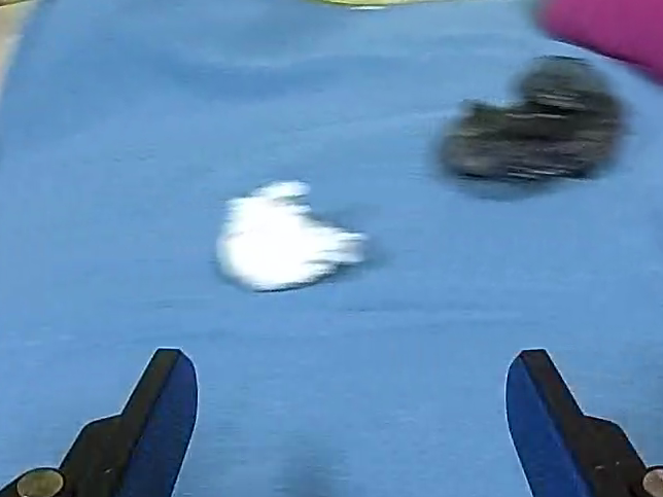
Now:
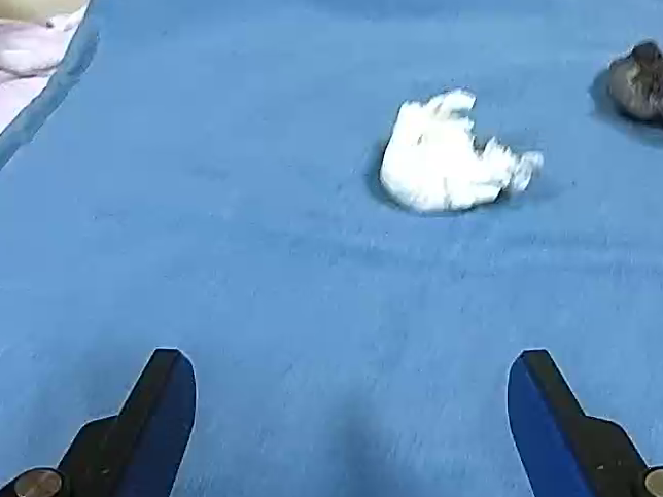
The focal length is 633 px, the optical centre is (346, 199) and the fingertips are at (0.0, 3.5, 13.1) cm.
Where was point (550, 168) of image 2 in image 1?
[381, 238]
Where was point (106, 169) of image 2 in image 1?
[11, 271]
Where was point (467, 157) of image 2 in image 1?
[300, 238]
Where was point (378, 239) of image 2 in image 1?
[227, 317]
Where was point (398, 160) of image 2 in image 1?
[234, 248]
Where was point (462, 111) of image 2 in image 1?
[291, 198]
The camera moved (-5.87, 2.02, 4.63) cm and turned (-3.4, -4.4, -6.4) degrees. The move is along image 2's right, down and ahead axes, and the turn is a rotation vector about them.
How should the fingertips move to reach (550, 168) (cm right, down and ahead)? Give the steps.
Same point in image 1: (381, 238)
Lens distortion: small
Corrected for the turn = (381, 238) rotated by (3.4, 4.4, 6.4) degrees = (427, 207)
Parallax in x = 427 − 550 = -123 px
Pixels from centre = 427 − 346 = 81 px
Depth = (focal length × move right − pixels from centre × move ahead) ÷ parallax = (633 × (-5.87) − 81 × 4.63) ÷ (-123) = (-3715.71 − 375.03) ÷ (-123) = -4090.74 ÷ (-123) = 33.3 cm
Right of the camera ≈ 11.1 cm
Down from the camera ≈ -1.7 cm
Offset = (right, down, depth) − fingertips = (11.1, -1.7, 33.3) − (0.0, 3.5, 13.1) = (11.1, -5.2, 20.2) cm
Between the fingers? no
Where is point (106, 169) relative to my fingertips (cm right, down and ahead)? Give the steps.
Same point in image 1: (11, 271)
Lens distortion: too large to triangulate
Depth by eye ≈ 35.4 cm
Right of the camera ≈ -14.2 cm
Down from the camera ≈ -1.8 cm
Offset = (right, down, depth) − fingertips = (-14.2, -1.8, 35.4) − (0.0, 3.5, 13.1) = (-14.2, -5.3, 22.3) cm
Between the fingers? no
